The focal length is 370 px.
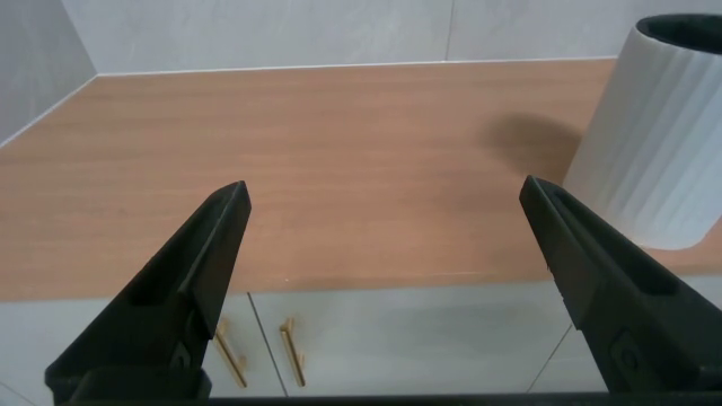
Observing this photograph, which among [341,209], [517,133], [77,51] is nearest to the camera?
[341,209]

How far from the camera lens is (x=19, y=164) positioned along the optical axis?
53.4 cm

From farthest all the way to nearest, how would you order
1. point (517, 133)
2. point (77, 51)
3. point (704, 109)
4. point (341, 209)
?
point (77, 51), point (517, 133), point (341, 209), point (704, 109)

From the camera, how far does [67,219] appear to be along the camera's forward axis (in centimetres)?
44.1

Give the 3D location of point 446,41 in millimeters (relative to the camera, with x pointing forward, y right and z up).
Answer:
(807, 189, 370)

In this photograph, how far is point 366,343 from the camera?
47.4cm

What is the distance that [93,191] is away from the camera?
482 millimetres

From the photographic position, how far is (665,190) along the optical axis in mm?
353

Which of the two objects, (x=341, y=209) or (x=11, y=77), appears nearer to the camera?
(x=341, y=209)

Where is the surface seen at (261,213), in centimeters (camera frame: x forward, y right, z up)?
(44.0, -12.1, -0.8)

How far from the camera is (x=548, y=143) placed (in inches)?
21.98

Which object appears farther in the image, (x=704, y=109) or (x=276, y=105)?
(x=276, y=105)

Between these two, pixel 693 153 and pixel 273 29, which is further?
pixel 273 29

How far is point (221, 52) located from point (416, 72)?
0.428 m

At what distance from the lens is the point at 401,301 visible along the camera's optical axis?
1.326ft

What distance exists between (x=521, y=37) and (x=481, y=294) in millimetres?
658

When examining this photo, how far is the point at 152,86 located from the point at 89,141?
0.743 ft

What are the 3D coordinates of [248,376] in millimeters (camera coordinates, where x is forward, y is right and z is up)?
(532, -167, -250)

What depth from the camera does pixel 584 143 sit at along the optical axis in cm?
42.0

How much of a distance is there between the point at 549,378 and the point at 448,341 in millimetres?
270

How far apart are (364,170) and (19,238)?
42.5 centimetres

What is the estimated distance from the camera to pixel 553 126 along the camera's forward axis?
0.599m

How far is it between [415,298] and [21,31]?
2.650ft
